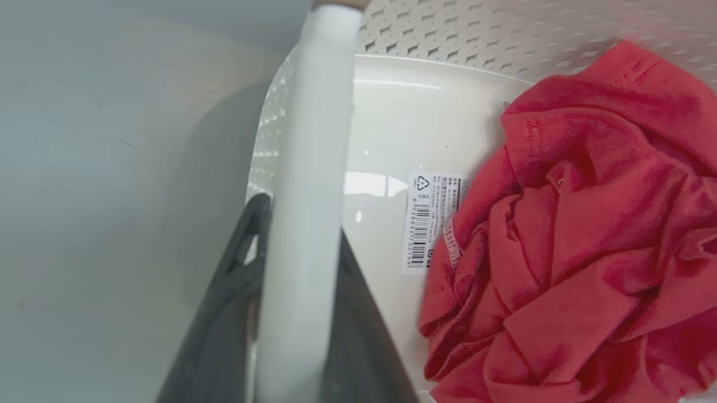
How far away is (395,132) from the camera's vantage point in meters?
0.228

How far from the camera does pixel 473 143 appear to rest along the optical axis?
0.246 metres

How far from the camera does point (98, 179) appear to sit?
195mm

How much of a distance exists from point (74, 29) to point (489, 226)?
221 millimetres

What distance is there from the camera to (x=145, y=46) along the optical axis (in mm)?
202

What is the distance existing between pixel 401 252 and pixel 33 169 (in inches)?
7.17

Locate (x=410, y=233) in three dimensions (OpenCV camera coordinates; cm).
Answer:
(2.6, 1.7, 23.7)

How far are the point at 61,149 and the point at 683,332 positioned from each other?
27.8 cm

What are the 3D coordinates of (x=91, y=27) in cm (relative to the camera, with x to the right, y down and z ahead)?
(-12.5, -8.2, 19.1)

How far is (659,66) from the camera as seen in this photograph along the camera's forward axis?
0.228m

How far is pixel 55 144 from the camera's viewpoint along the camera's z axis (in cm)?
18.6

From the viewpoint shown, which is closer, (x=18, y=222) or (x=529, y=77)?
(x=18, y=222)

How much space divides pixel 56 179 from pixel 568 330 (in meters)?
0.232

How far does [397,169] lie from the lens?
23.1 centimetres

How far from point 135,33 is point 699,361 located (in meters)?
0.282

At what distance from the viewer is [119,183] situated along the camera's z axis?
199 millimetres

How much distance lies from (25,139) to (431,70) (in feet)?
0.648

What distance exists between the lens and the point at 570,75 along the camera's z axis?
0.793 ft

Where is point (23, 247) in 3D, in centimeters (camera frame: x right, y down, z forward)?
(-15.4, 2.2, 18.3)
